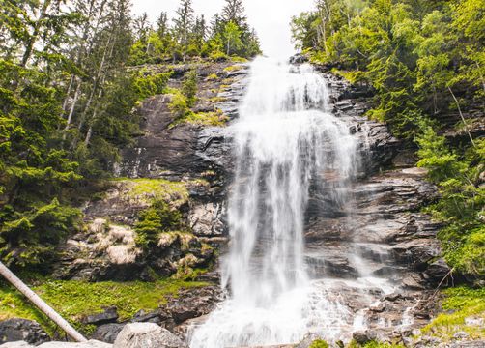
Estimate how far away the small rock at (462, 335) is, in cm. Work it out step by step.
Opposite edges: (453, 336), (469, 334)
Real span ≈ 35.4 cm
Span in pixels = √((469 − 453)² + (336 − 334)²) = 16 px
Focal length ≈ 290 px
Depth = focal length × real span / span in pixels = 290 × 35.4 / 16 = 641.6 cm
